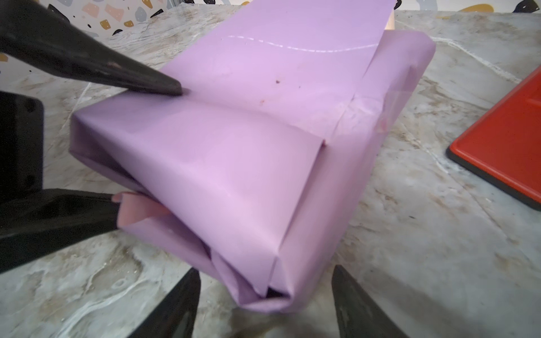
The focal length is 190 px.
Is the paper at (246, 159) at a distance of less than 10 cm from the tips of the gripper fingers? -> Yep
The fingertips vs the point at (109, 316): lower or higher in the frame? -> Higher
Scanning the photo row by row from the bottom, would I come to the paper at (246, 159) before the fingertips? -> Nope
